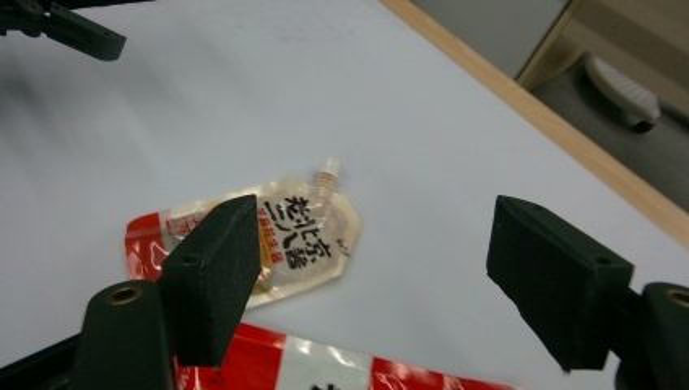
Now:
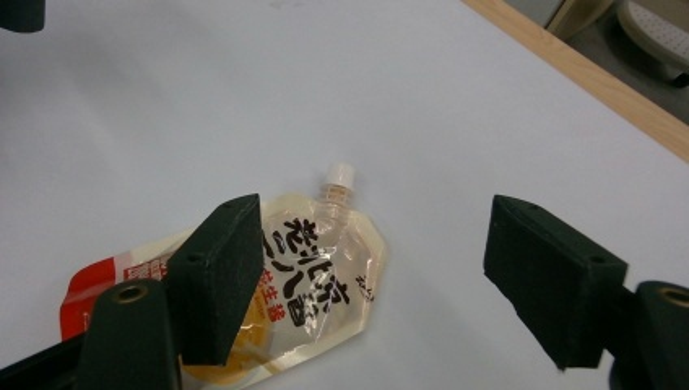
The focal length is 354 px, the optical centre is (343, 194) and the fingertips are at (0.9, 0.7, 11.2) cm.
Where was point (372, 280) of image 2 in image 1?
[349, 242]
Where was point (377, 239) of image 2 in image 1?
[354, 215]
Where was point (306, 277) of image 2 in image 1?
[300, 236]
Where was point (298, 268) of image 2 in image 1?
[294, 230]
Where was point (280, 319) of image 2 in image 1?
[279, 262]
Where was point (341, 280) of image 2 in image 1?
[325, 241]
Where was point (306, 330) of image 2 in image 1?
[298, 273]
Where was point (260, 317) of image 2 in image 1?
[265, 259]
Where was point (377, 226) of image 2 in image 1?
[355, 205]
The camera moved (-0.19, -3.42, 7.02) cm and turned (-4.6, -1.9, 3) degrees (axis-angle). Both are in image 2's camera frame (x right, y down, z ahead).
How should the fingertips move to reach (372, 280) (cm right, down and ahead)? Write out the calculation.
Match in image 1: (349, 242)
Lens distortion: small
Without the rotation = (349, 242) rotated by (4.6, 1.9, -3) degrees = (362, 213)
Parallax in y = 213 - 280 = -67 px
Pixels from centre = 213 - 194 = 19 px
Depth = (focal length * move down - pixels from centre * move ahead) / parallax = (354 * (-3.42) - 19 * 7.02) / (-67) = (-1210.68 - 133.38) / (-67) = -1344.06 / (-67) = 20.1 cm
Right of the camera = (x - centre x) * depth / focal length = (372 - 343) * 20.1 / 354 = 1.6 cm
Down from the camera = (y - centre y) * depth / focal length = (280 - 194) * 20.1 / 354 = 4.9 cm
From the fingertips = (right, down, depth) - fingertips = (1.6, 4.9, 20.1) - (0.9, 0.7, 11.2) = (0.7, 4.2, 8.9) cm
Would closing now pinch that exact spot? no
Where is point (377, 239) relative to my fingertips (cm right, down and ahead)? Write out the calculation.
Match in image 1: (354, 215)
Lens distortion: small
Without the rotation = (354, 215) rotated by (4.6, 1.9, -3) degrees = (366, 186)
Parallax in y = 186 - 239 = -53 px
Pixels from centre = 186 - 194 = -8 px
Depth = (focal length * move down - pixels from centre * move ahead) / parallax = (354 * (-3.42) - (-8) * 7.02) / (-53) = (-1210.68 - (-56.16)) / (-53) = -1154.52 / (-53) = 21.8 cm
Right of the camera = (x - centre x) * depth / focal length = (377 - 343) * 21.8 / 354 = 2.1 cm
Down from the camera = (y - centre y) * depth / focal length = (239 - 194) * 21.8 / 354 = 2.8 cm
From the fingertips = (right, down, depth) - fingertips = (2.1, 2.8, 21.8) - (0.9, 0.7, 11.2) = (1.2, 2.1, 10.6) cm
Would closing now pinch that exact spot? no
